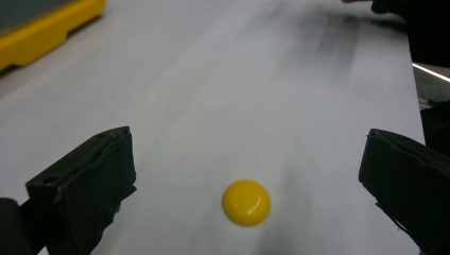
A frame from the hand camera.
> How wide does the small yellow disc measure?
2.8 cm.
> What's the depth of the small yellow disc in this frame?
14.0 cm.
